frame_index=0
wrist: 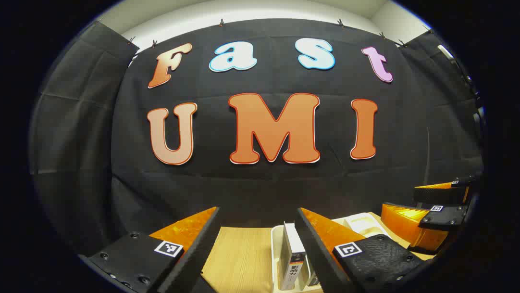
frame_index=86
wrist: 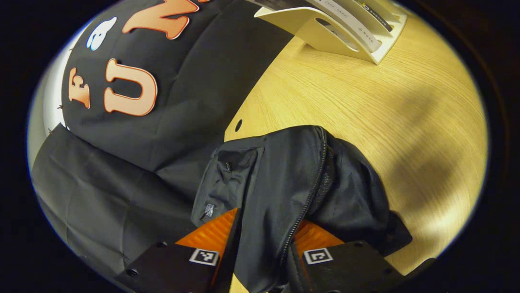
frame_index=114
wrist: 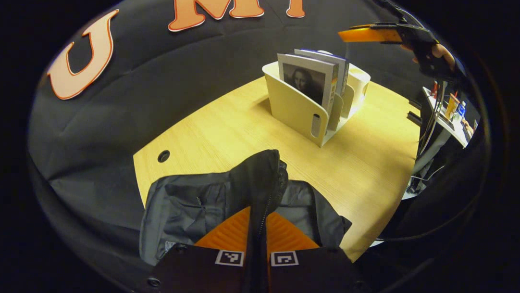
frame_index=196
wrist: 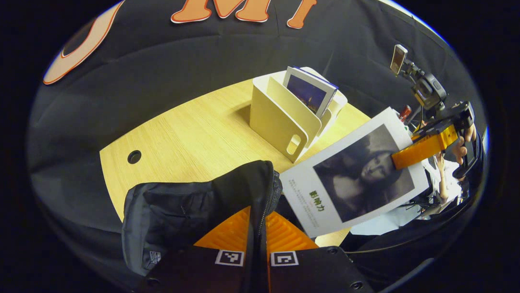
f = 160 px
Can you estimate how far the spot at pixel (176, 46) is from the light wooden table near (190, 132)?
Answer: 0.347 metres
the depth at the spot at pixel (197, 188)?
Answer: 0.318 metres
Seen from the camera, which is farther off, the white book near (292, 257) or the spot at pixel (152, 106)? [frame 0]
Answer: the spot at pixel (152, 106)
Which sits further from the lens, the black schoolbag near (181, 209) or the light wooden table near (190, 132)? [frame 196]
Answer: the light wooden table
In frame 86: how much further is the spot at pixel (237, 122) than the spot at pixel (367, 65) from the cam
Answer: 0.481 metres
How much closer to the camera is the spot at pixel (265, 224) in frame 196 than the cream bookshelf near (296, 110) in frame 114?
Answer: 0.296 metres
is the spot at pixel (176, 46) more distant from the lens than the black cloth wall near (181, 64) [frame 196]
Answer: no
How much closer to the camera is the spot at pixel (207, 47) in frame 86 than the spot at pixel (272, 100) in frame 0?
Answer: 0.168 metres
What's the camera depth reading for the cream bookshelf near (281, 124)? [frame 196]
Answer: 0.418 metres
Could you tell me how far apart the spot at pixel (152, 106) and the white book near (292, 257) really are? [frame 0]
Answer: 0.985 metres
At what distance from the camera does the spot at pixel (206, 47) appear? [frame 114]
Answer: 0.427 metres
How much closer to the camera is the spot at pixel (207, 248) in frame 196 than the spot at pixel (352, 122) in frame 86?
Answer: 0.114 metres
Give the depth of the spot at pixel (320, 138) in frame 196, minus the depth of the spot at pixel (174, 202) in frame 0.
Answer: -0.135 metres
